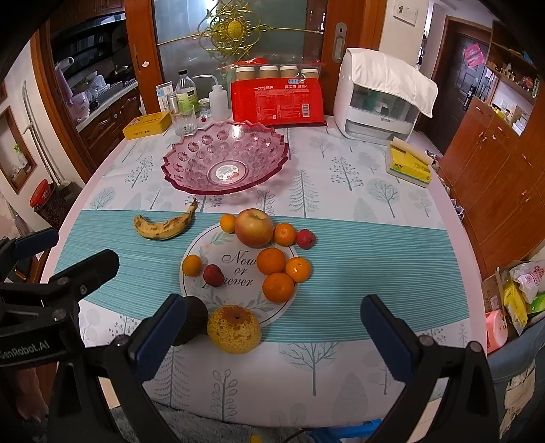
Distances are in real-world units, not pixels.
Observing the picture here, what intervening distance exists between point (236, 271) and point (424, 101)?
67.2 centimetres

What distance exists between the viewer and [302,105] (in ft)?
1.760

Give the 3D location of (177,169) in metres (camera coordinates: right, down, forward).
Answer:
(-0.209, -0.142, 0.406)

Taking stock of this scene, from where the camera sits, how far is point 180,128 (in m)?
0.546

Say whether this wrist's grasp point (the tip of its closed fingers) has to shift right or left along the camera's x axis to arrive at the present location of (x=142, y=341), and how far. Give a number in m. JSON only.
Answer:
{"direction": "left", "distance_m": 0.055}

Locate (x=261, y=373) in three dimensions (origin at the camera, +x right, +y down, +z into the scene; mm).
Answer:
(-17, 198, 249)

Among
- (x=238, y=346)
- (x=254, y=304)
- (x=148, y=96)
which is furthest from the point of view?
(x=148, y=96)

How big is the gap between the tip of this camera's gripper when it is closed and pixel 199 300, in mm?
185

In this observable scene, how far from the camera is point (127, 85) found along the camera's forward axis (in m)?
1.153

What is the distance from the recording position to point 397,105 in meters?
0.448

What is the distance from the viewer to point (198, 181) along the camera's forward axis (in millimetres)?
430

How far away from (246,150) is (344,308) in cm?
41.9

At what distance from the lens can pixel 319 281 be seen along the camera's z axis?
329 millimetres

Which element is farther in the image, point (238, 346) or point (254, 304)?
point (254, 304)

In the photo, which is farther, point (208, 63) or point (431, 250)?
point (208, 63)

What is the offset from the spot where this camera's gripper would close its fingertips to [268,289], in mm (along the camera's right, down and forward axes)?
(-8, 42, 160)

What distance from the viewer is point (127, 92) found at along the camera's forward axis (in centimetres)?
112.3

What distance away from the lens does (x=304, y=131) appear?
58.4cm

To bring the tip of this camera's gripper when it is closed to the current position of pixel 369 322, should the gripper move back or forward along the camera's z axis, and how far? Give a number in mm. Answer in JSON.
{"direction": "back", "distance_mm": 34}

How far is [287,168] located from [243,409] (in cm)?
48.9

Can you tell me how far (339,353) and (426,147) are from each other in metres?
2.853

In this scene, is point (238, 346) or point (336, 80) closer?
point (238, 346)

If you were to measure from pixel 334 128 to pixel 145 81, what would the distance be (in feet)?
2.511

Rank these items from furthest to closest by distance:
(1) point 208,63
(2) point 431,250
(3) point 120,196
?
(1) point 208,63, (3) point 120,196, (2) point 431,250

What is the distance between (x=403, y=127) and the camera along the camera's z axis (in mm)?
487

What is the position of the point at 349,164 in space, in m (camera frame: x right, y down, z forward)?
(0.202, -0.184, 0.501)

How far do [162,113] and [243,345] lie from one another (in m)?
0.781
